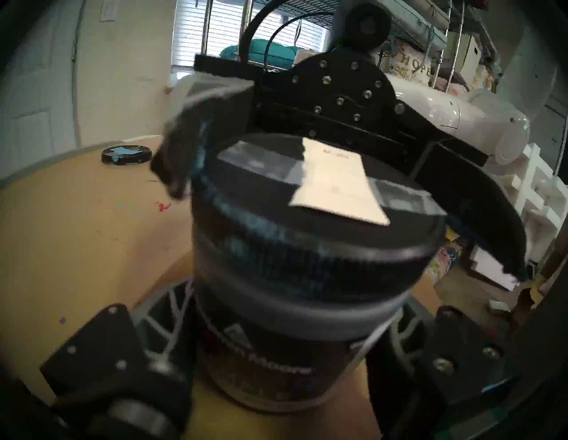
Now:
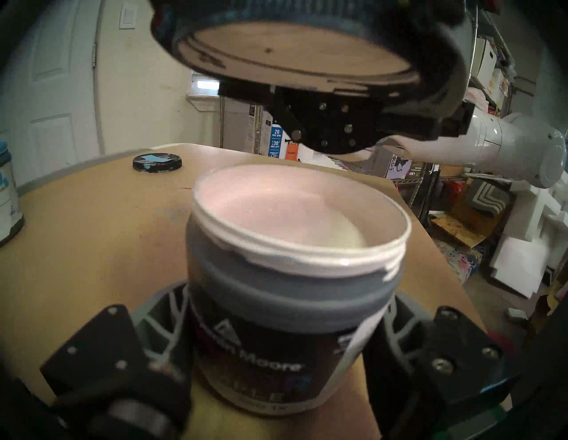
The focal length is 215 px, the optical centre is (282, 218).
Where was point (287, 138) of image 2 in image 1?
hidden
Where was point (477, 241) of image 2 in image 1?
[457, 234]
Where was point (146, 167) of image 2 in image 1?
[114, 159]
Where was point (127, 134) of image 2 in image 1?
[104, 127]
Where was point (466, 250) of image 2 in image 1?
[446, 243]
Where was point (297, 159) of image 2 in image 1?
hidden
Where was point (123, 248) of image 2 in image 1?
[82, 243]
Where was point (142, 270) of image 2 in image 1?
[98, 265]
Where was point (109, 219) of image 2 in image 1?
[72, 213]
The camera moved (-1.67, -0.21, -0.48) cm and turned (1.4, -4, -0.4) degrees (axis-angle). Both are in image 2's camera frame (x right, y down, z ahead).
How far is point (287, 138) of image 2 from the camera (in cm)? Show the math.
Match in image 1: hidden, so can't triangulate
Depth by eye ≈ 75.9 cm
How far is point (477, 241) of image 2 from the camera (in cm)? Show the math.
Match in image 1: (457, 234)
Lens distortion: too large to triangulate
Depth by eye ≈ 139.2 cm
